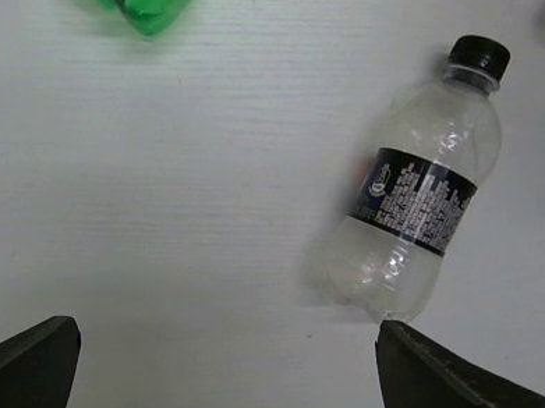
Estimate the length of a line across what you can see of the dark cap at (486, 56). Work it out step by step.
Real size ≈ 2.9 cm
Edges: (454, 45), (508, 65)
Size in pixels = √((508 − 454)² + (65 − 45)²) = 58 px
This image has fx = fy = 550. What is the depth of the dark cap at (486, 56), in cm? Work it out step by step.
Distance from the camera = focal length × real size / size in pixels = 550 × 2.9 / 58 = 27.5 cm
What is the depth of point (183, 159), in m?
0.305
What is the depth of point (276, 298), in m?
0.336
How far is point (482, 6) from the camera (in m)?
0.306
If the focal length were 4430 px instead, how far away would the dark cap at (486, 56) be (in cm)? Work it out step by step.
Distance from the camera = focal length × real size / size in pixels = 4430 × 2.9 / 58 = 221.5 cm
